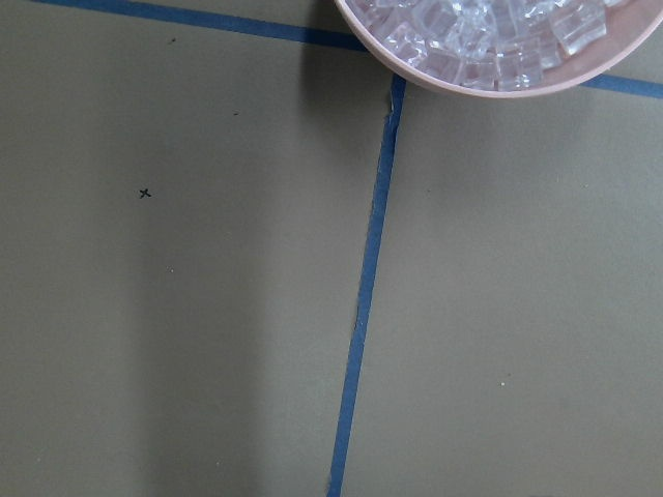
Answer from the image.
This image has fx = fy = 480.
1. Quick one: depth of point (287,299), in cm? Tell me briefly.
35.0 centimeters.
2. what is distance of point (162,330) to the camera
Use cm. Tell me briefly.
35.0 centimeters from the camera.
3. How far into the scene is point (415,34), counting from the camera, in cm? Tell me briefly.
About 27.8 centimeters from the camera.
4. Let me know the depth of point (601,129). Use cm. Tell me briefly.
Looks like 34.0 centimeters.
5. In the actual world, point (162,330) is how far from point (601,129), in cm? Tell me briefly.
About 34.8 centimeters apart.
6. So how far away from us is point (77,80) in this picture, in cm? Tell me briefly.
The camera is 33.2 centimeters from point (77,80).
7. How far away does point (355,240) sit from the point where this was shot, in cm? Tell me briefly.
Somewhere near 34.6 centimeters.
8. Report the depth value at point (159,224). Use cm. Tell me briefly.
The camera is 34.3 centimeters from point (159,224).
